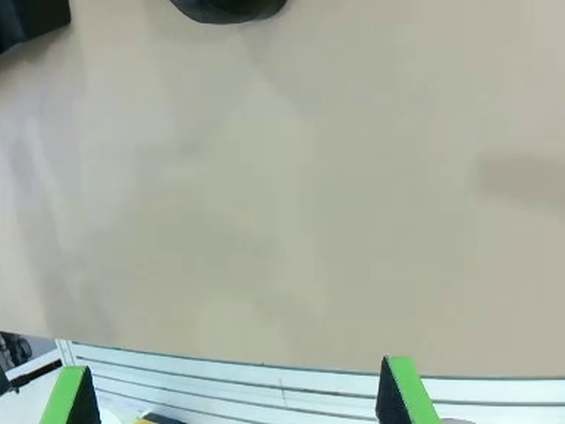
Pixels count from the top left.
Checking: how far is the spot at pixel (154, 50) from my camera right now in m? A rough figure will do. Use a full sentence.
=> In camera coordinates, the spot at pixel (154, 50) has a depth of 0.45 m.
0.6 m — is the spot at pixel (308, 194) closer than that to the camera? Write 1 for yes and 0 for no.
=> 1
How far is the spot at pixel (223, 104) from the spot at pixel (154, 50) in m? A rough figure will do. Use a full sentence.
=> distance from the spot at pixel (223, 104) to the spot at pixel (154, 50) is roughly 0.09 m
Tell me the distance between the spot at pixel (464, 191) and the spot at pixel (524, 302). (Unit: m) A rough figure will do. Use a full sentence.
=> The straight-line distance between the spot at pixel (464, 191) and the spot at pixel (524, 302) is 0.08 m.
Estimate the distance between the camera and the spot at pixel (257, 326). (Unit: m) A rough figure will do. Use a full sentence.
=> The depth at the spot at pixel (257, 326) is 0.46 m.
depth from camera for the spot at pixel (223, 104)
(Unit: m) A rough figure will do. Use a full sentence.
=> The picture puts the spot at pixel (223, 104) at a depth of 0.42 m.
